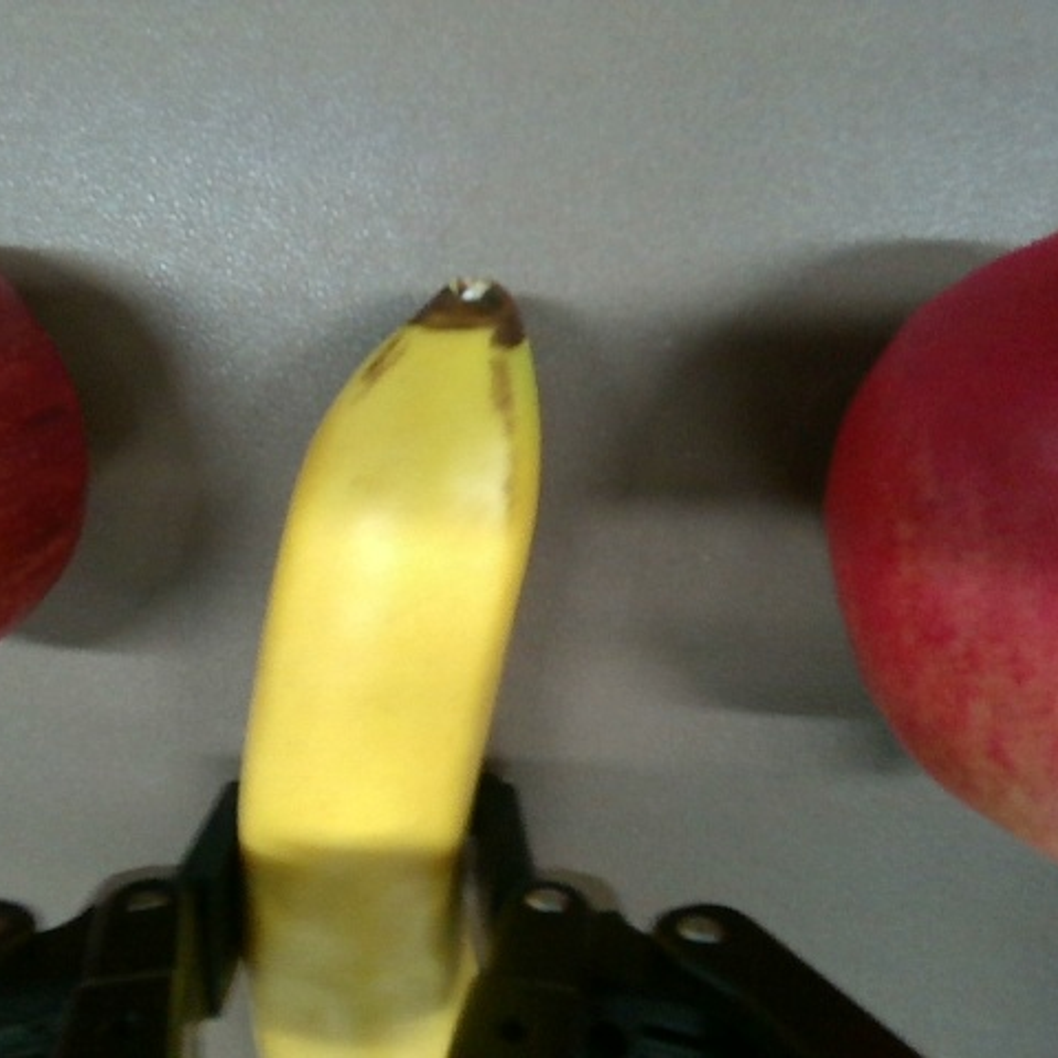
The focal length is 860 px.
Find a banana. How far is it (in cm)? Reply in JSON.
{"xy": [406, 538], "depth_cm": 10.9}
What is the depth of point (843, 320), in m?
0.132
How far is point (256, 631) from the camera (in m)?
0.156
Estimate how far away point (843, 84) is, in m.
0.124
